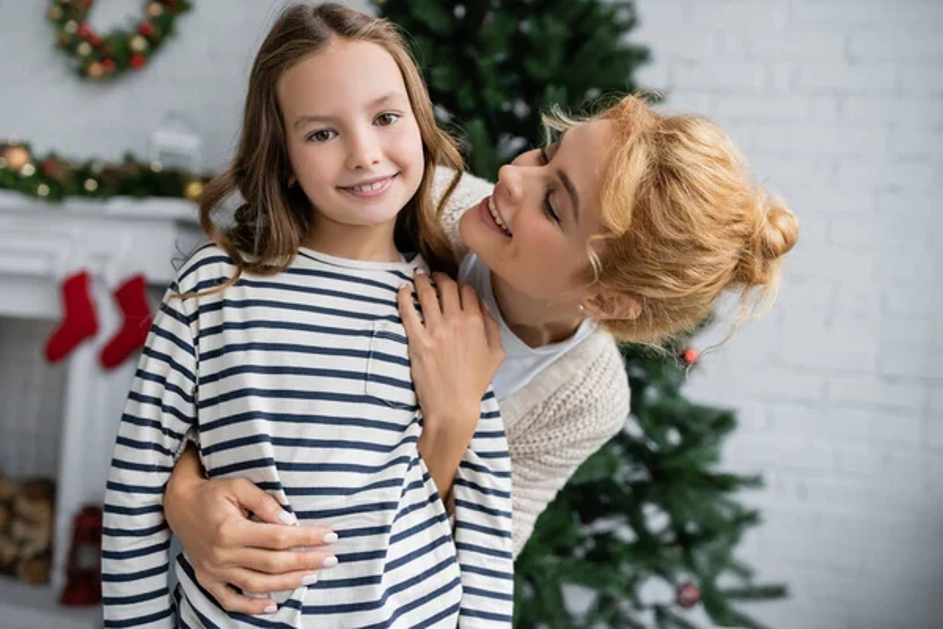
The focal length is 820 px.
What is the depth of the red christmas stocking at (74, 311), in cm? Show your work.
Opposite edges: (81, 270), (57, 362)
True size ~ 24.8 cm
Size in pixels = sqrt((81 - 57)**2 + (362 - 270)**2) = 95 px
Depth = focal length * true size / size in pixels = 820 * 24.8 / 95 = 214.1 cm
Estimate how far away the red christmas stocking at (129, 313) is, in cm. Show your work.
Opposite edges: (138, 273), (117, 367)
True size ~ 25.1 cm
Size in pixels = sqrt((138 - 117)**2 + (367 - 273)**2) = 96 px
Depth = focal length * true size / size in pixels = 820 * 25.1 / 96 = 214.4 cm
